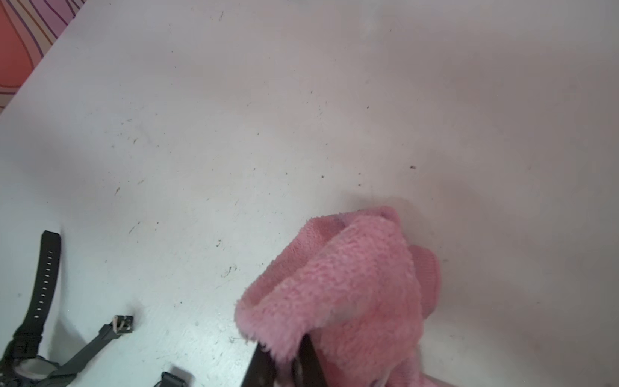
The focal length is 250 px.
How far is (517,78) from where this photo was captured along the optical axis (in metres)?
0.239

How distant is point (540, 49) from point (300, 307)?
1.002 ft

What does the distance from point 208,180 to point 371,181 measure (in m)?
0.171

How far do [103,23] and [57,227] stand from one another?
0.329 meters

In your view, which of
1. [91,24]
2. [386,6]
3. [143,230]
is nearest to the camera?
[143,230]

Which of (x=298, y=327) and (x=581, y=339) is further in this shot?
(x=581, y=339)

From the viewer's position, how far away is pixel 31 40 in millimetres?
421

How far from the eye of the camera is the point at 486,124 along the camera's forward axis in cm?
23.3

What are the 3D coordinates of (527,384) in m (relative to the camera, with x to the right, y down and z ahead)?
(0.143, 0.118, 0.180)

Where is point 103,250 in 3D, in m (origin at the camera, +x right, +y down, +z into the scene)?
(-0.240, 0.063, 0.273)

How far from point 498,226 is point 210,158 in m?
0.274

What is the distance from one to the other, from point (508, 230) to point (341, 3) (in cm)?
27.9

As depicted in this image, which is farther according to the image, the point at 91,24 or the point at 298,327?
the point at 91,24

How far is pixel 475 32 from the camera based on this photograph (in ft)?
0.853

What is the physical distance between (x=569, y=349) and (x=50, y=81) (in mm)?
696

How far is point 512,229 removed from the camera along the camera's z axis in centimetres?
20.7

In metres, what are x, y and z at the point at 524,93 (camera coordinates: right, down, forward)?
(0.183, -0.080, 0.235)

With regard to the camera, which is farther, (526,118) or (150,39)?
(150,39)

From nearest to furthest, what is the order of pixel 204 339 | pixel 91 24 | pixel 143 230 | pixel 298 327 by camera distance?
1. pixel 298 327
2. pixel 204 339
3. pixel 143 230
4. pixel 91 24

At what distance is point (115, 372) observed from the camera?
0.760ft

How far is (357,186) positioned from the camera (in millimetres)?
238

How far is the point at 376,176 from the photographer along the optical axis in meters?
0.237

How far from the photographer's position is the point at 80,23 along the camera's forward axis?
0.416 metres
